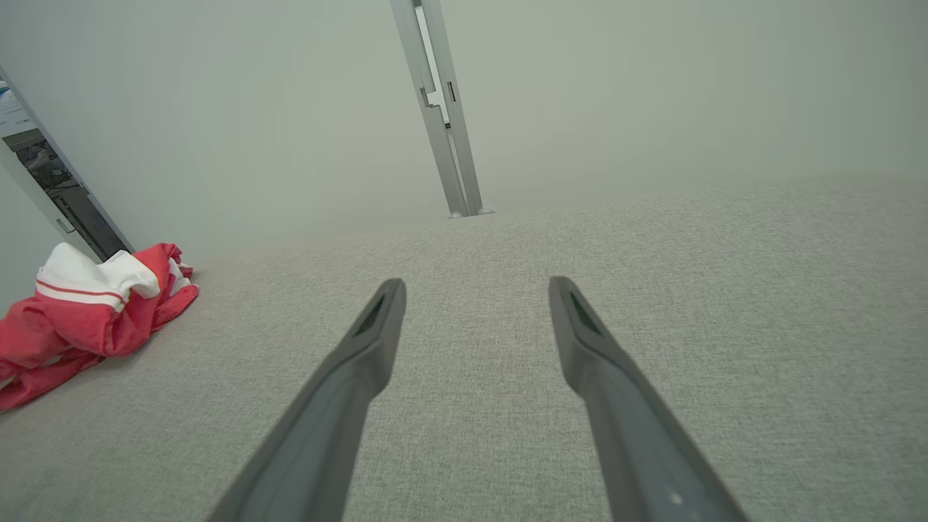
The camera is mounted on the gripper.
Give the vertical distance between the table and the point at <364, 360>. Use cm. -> 13
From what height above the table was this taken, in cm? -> 19
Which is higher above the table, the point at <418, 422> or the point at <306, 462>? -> point at <306, 462>
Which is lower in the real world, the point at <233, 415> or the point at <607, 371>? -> point at <233, 415>
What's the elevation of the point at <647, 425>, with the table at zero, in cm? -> 12
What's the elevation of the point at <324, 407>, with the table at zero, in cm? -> 14
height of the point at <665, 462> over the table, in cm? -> 12
